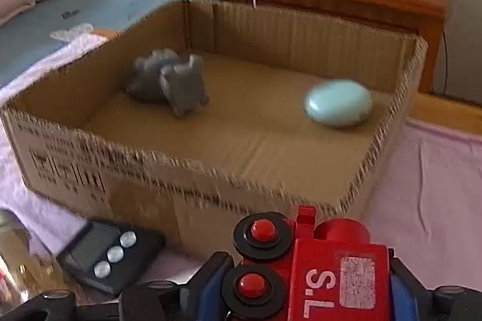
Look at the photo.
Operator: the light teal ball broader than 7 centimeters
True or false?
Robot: False.
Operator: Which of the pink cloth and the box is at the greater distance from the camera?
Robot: pink cloth
